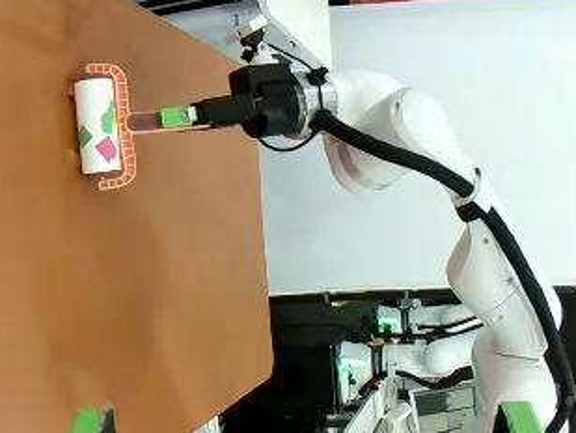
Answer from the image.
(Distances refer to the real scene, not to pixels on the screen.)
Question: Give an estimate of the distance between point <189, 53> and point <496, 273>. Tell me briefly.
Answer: The estimated distance from point <496, 273> to point <189, 53> is 55.2 cm.

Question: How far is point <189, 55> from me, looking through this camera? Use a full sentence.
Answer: From the look of it, point <189, 55> is 98.1 cm from the camera.

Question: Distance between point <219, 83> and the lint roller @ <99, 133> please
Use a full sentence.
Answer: The lint roller @ <99, 133> lies at a distance from point <219, 83> of about 43.0 cm.

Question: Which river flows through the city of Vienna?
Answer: The Danube flows through Vienna.

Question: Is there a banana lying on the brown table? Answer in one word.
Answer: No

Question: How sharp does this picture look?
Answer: The picture is fairly soft and low in resolution, so fine details are a little blurry.

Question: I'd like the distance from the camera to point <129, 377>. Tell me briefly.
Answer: The camera is separated from point <129, 377> by 76.4 cm.

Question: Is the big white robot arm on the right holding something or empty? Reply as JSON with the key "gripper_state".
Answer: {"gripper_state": "holding something"}

